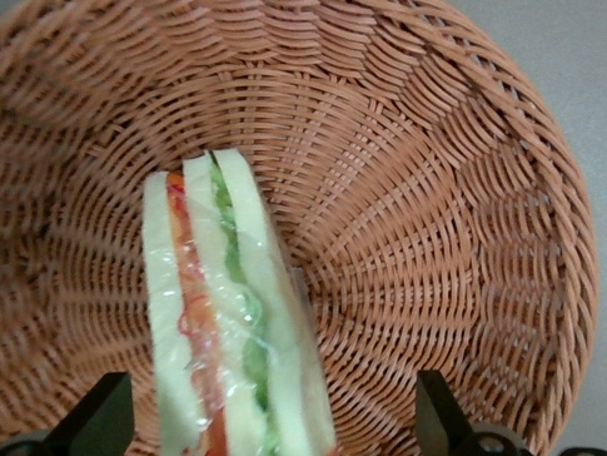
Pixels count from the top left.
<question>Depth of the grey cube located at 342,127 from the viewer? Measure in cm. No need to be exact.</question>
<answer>Not in this picture.</answer>
<question>Depth of pixel 605,102 from the viewer? Measure in cm. No need to be exact.</question>
<answer>Approximately 22 cm.</answer>
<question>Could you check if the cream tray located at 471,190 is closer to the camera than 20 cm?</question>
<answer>No cream tray in view.</answer>
<question>How far are the wedge located at 263,437 and pixel 424,303 from each other? Measure in cm. No need to be exact.</question>
<answer>Approximately 11 cm.</answer>
<question>Compute the depth of pixel 327,89 in camera coordinates. Measure in cm. No need to be exact.</question>
<answer>Approximately 22 cm.</answer>
